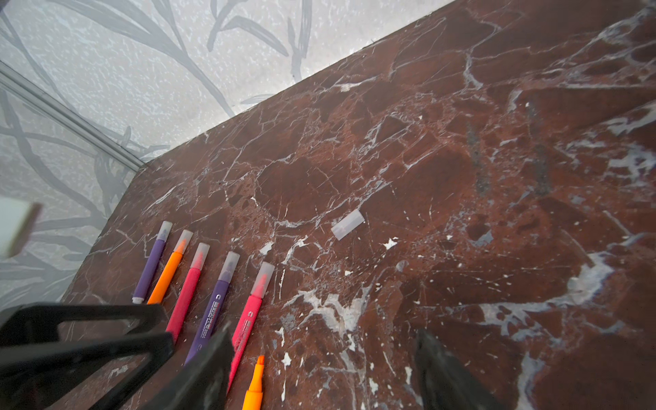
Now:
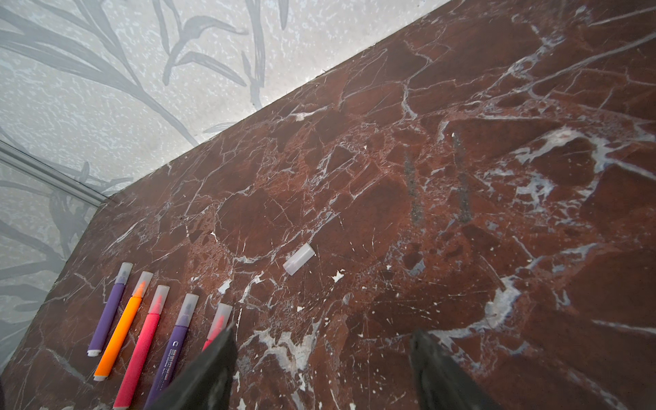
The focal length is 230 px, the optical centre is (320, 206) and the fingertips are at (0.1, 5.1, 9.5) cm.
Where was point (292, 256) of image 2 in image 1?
[339, 223]
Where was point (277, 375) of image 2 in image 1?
[324, 334]
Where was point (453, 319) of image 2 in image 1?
[528, 293]
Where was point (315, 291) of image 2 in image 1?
[365, 257]
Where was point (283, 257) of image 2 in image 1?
[329, 223]
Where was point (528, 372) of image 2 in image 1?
[623, 353]
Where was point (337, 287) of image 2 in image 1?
[389, 254]
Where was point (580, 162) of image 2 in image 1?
out of view
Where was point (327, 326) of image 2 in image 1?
[379, 291]
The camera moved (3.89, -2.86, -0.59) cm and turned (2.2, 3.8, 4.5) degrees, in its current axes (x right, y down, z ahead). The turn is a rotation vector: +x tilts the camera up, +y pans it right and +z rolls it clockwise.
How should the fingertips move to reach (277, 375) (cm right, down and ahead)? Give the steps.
In image 1: (324, 334)
Lens distortion: small
Without the rotation = (324, 334) rotated by (-2.2, -3.8, -4.5) degrees = (319, 346)
Parallax in x = 319 - 277 = 42 px
Pixels from centre = 319 - 320 = -1 px
Depth = (focal length × move right - pixels from centre × move ahead) / parallax = (230 × 3.89 - (-1) × (-0.59)) / 42 = (894.7 - 0.59) / 42 = 894.11 / 42 = 21.3 cm
Right of the camera ≈ -4.0 cm
Down from the camera ≈ 14.6 cm
From the fingertips = (right, down, depth) - fingertips = (-4.0, 14.6, 21.3) - (0.1, 5.1, 9.5) = (-4.1, 9.5, 11.8) cm
Would closing now pinch that exact spot? no
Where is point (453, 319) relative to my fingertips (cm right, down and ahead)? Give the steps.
In image 1: (528, 293)
Lens distortion: small
Without the rotation = (528, 293) rotated by (-2.2, -3.8, -4.5) degrees = (510, 283)
Parallax in x = 510 - 453 = 57 px
Pixels from centre = 510 - 320 = 190 px
Depth = (focal length × move right - pixels from centre × move ahead) / parallax = (230 × 3.89 - 190 × (-0.59)) / 57 = (894.7 - (-112.1)) / 57 = 1006.8 / 57 = 17.7 cm
Right of the camera ≈ 10.3 cm
Down from the camera ≈ 8.1 cm
From the fingertips = (right, down, depth) - fingertips = (10.3, 8.1, 17.7) - (0.1, 5.1, 9.5) = (10.2, 3.0, 8.2) cm
Would closing now pinch that exact spot? no
